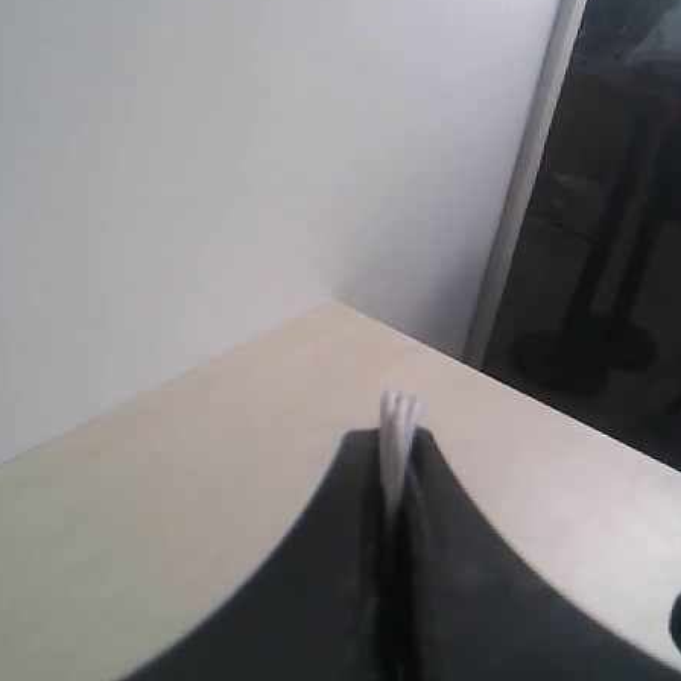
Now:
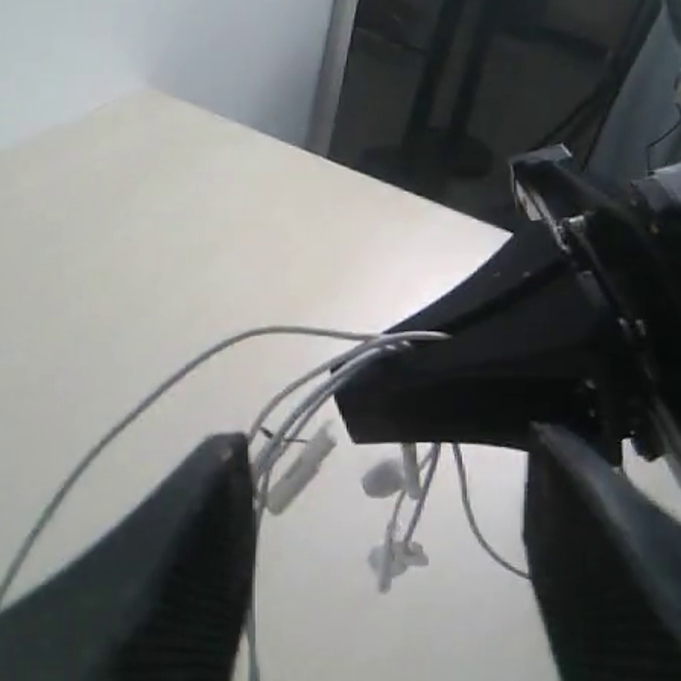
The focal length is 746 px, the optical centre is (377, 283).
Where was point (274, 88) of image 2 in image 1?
[441, 290]
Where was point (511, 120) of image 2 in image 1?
[678, 309]
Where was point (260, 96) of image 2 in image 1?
[428, 298]
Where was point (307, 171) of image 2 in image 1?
[470, 387]
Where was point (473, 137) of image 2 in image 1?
[636, 324]
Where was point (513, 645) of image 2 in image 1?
out of view
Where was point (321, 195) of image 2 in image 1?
[482, 414]
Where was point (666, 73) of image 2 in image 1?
out of view
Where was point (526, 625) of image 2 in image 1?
out of view
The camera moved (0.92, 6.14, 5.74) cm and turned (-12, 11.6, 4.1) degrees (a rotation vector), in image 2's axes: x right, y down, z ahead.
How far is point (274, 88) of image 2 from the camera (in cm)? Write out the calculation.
Match in image 1: (441, 290)
Lens distortion: small
Corrected for the turn = (441, 290) rotated by (12, -11.6, -4.1) degrees = (283, 132)
Shift in y = 132 - 88 = 44 px
Pixels from centre = 132 - 283 = -151 px
Depth = (focal length * move down - pixels from centre * move ahead) / shift = (746 * 6.14 - (-151) * 5.74) / 44 = (4580.44 - (-866.74)) / 44 = 5447.18 / 44 = 123.8 cm
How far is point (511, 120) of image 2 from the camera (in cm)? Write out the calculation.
Match in image 1: (678, 309)
Lens distortion: small
Corrected for the turn = (678, 309) rotated by (12, -11.6, -4.1) degrees = (512, 138)
Shift in y = 138 - 120 = 18 px
Pixels from centre = 138 - 283 = -145 px
Depth = (focal length * move down - pixels from centre * move ahead) / shift = (746 * 6.14 - (-145) * 5.74) / 18 = (4580.44 - (-832.3)) / 18 = 5412.74 / 18 = 300.7 cm
